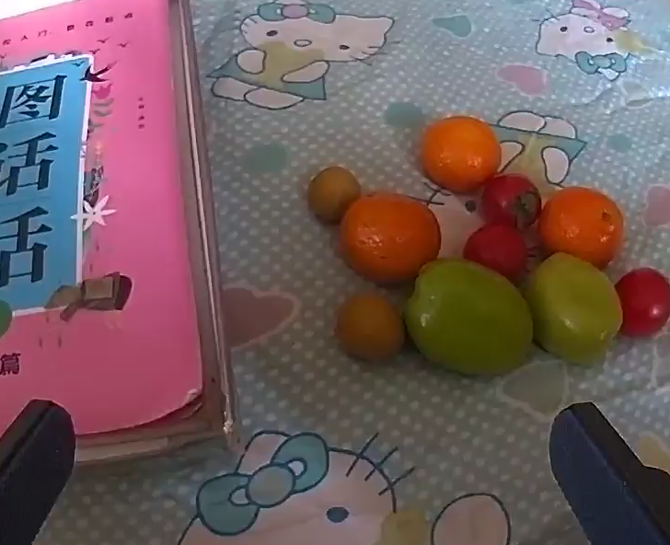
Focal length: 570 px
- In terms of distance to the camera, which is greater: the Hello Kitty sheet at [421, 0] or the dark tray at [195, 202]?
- The Hello Kitty sheet
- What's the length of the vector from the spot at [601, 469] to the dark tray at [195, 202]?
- 18.4 cm
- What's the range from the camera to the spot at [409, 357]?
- 22.7 cm
